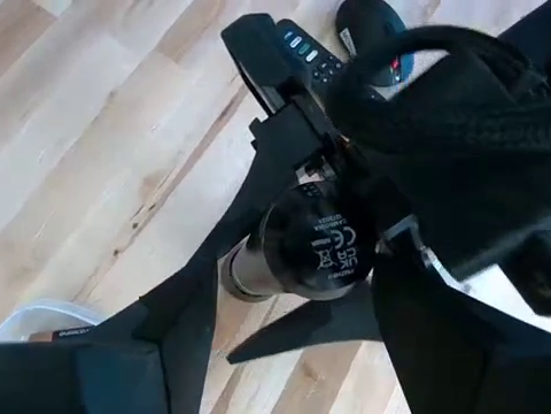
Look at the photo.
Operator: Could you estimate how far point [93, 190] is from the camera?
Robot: The depth is 298 mm.
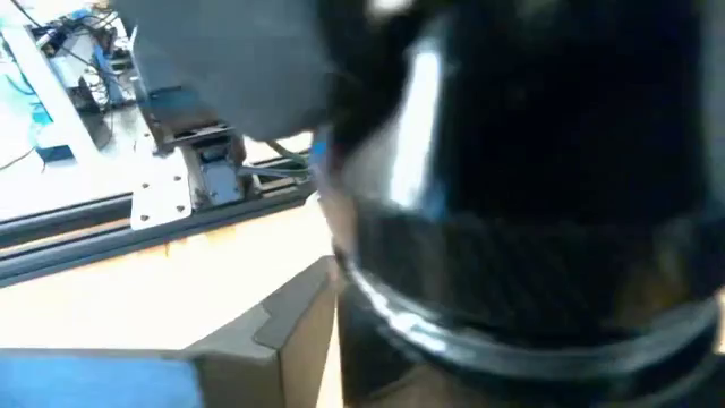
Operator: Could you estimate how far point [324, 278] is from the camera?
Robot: The depth is 88 mm.
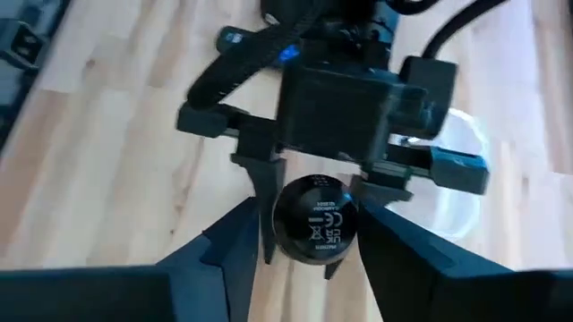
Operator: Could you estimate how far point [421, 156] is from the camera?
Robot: The depth is 169 mm.
